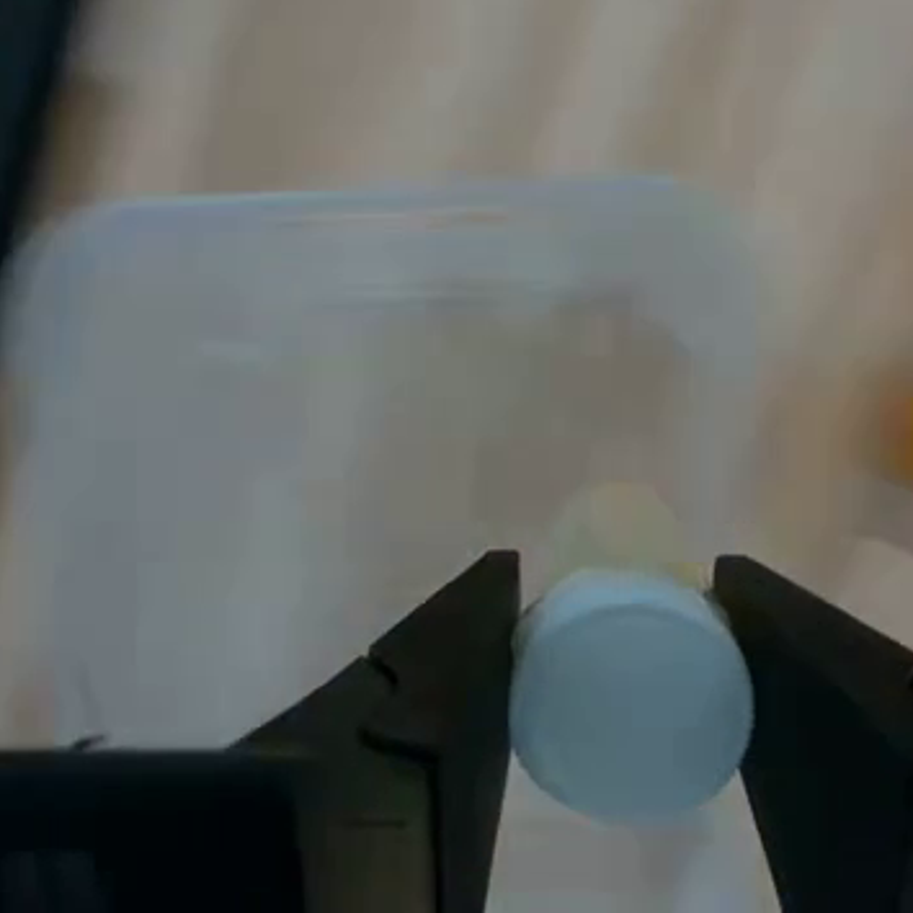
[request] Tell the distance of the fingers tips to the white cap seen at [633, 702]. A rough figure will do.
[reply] 1 inch.
